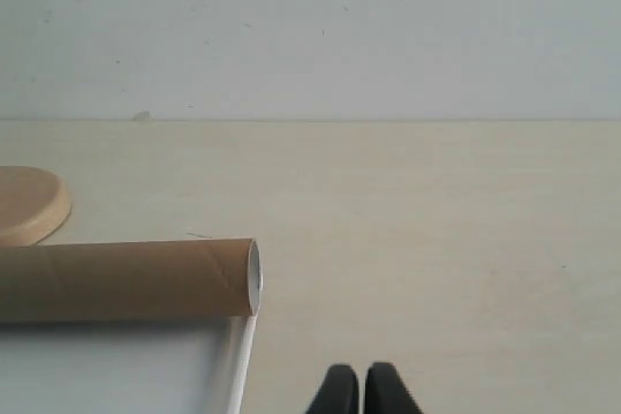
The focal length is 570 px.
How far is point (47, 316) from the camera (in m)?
0.35
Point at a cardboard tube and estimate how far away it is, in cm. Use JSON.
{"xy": [123, 281], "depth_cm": 34.3}
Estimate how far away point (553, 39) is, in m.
0.61
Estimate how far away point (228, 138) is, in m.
0.62
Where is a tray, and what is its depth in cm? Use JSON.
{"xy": [119, 412], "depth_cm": 32.7}
